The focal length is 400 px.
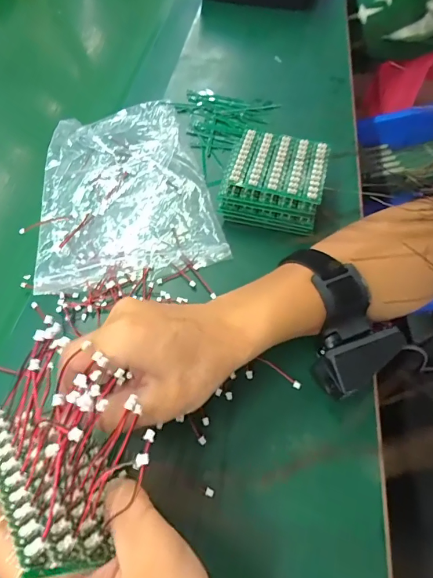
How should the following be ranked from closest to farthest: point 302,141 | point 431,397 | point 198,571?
point 198,571, point 302,141, point 431,397

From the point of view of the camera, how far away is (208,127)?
1.518 ft

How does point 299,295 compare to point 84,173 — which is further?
point 84,173

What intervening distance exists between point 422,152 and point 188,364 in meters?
0.840

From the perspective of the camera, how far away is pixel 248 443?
1.015ft

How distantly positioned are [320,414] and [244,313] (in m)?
0.099

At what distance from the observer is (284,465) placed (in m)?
0.304

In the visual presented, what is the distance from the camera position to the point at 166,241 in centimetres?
38.6

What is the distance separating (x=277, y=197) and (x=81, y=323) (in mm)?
204

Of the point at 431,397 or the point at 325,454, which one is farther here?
the point at 431,397

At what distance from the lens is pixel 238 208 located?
0.375 meters

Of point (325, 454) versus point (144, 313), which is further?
point (325, 454)

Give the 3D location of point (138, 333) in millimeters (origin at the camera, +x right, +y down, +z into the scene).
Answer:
(-45, 24, 238)

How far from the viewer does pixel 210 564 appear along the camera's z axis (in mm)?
273

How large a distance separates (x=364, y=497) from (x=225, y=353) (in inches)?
5.24

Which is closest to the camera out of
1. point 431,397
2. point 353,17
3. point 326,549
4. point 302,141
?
point 326,549

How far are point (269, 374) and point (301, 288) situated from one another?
0.079 m

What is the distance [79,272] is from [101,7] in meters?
1.079

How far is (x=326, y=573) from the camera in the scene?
0.279 m

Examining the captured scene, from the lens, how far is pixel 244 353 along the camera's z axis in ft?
0.879

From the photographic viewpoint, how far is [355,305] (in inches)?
11.70

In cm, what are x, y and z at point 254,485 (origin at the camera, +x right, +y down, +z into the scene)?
(2.4, 12.6, 29.9)

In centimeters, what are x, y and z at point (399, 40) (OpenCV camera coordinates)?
(50.3, -68.1, 101.7)
